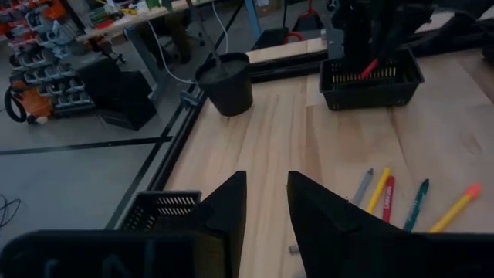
Q: Please say distance from gripper finger tip until the yellow pencil at pixel (472, 192).
A: 31.2 centimetres.
Q: Self-check: in my camera frame, up or down to aim at the green pen?
A: Down.
Q: distance left right from fingers to the green pen?
A: Right by 21.1 centimetres.
Q: My fingers vs the red crayon: how far apart, left to right?
A: Right by 17.6 centimetres.
Q: How much does the wrist need to advance for the fingertips to be even with the red crayon?
A: 19.4 centimetres.
